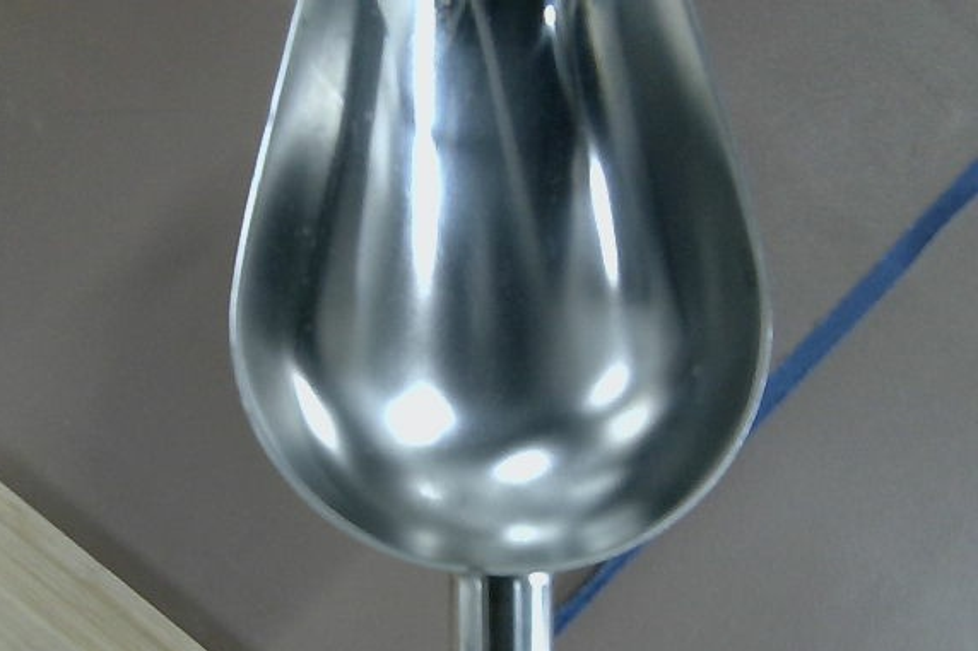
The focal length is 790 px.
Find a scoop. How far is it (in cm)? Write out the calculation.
Position in the image: (501, 316)
Edge pixels: (248, 410), (753, 410)
Span in the image = 753 - 248 = 505 px
Physical span ≈ 8.1 cm
Distance from the camera = focal length · physical span / span in the image = 790 · 8.1 / 505 = 12.7 cm
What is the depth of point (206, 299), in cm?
28.2
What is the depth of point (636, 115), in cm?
13.6
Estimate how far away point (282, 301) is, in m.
0.129
